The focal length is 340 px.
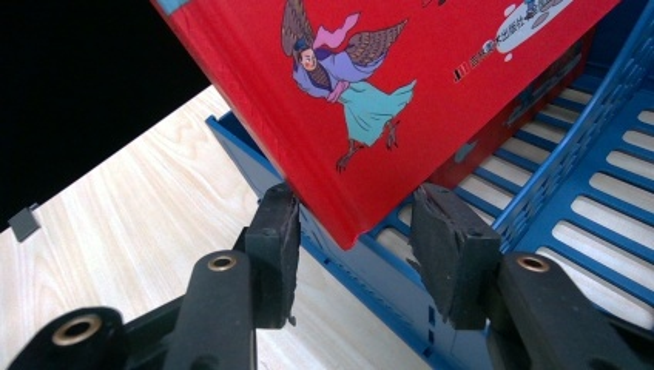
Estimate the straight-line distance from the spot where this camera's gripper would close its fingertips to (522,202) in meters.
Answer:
0.076

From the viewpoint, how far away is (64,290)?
0.277m

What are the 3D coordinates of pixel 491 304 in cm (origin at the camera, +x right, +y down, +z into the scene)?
(3.4, 2.5, 6.9)

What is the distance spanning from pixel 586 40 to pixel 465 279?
0.922 feet

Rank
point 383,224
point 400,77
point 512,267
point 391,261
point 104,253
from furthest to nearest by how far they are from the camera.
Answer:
1. point 104,253
2. point 383,224
3. point 391,261
4. point 400,77
5. point 512,267

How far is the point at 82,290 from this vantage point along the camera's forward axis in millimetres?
272

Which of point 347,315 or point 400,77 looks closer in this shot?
point 400,77

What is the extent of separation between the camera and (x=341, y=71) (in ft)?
0.266

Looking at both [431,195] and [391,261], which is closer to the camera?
[431,195]

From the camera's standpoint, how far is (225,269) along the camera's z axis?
0.063m

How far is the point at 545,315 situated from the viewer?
0.052m

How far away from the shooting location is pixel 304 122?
0.079m

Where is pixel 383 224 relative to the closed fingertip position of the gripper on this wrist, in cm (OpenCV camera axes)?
(3.2, 2.2, 12.8)

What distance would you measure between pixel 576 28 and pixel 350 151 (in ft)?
0.426

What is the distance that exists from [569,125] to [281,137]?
25.9cm

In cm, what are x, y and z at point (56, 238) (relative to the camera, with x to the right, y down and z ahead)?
(-25.8, 5.2, 31.7)

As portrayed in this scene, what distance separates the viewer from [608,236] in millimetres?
196

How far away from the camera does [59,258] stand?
30.1cm

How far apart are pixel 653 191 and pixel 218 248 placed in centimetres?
29.7

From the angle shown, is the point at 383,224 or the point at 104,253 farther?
the point at 104,253

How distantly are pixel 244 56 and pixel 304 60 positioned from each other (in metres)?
0.014

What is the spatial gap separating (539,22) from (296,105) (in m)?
0.102

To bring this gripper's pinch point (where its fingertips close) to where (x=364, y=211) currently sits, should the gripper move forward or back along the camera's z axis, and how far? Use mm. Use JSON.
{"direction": "back", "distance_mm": 21}

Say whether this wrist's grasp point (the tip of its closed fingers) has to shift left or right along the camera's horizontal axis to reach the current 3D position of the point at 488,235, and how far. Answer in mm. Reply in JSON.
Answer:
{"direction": "right", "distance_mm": 24}

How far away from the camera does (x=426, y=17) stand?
0.089 metres

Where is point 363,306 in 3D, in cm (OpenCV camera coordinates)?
(2.3, 7.7, 21.1)

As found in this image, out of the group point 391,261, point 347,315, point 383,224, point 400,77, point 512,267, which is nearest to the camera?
point 512,267
